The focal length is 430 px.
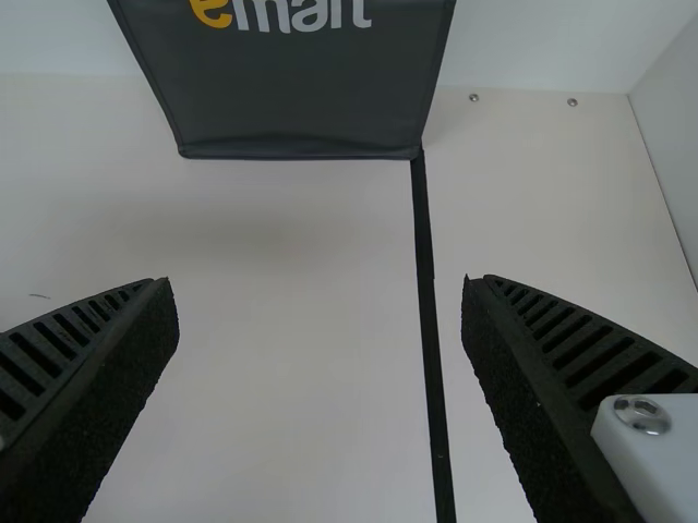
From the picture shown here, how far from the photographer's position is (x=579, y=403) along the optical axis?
7.2cm

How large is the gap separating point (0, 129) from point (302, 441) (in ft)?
1.75

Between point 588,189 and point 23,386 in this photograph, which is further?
point 588,189

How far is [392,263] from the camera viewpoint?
478 millimetres

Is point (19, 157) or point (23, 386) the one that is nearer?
point (23, 386)

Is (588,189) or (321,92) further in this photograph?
(588,189)

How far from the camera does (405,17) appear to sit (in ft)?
1.19

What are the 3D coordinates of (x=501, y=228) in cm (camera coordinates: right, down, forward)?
(17.8, -3.9, 50.5)

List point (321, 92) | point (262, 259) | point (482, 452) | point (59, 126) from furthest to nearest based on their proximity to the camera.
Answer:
point (59, 126) → point (262, 259) → point (321, 92) → point (482, 452)

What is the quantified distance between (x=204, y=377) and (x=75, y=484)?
36.6 cm

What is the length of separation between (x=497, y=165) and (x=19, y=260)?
56.7cm

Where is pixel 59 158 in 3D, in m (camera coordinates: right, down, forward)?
(-0.355, -0.126, 0.518)

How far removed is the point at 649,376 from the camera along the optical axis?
73 millimetres

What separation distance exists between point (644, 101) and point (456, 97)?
253mm

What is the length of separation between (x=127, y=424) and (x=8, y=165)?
0.58m

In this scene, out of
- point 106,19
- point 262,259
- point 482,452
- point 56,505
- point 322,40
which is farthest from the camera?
point 106,19

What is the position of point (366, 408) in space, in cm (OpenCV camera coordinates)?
(1.6, 14.1, 41.2)

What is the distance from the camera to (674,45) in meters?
0.53

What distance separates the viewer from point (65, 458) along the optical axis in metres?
0.07

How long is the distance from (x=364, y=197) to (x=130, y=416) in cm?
44.2

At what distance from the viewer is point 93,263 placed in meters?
0.46

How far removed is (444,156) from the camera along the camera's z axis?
546 mm

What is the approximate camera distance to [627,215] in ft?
1.71
